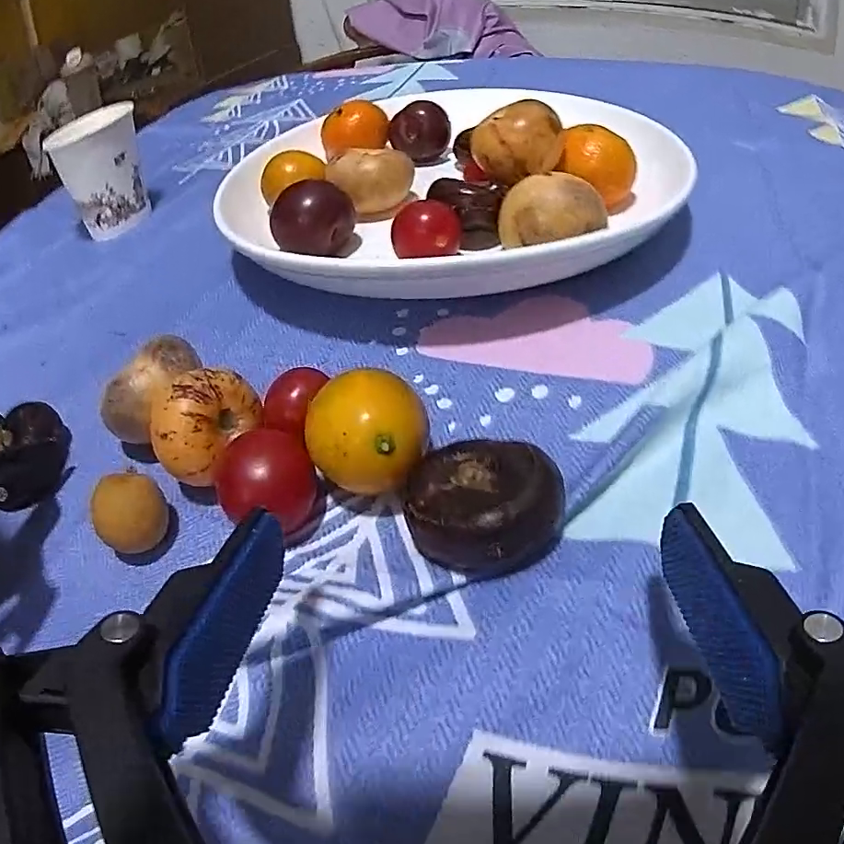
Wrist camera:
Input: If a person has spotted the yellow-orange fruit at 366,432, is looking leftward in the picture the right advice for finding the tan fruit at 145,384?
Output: yes
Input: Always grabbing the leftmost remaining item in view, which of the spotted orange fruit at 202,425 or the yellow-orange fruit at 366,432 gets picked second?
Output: the yellow-orange fruit
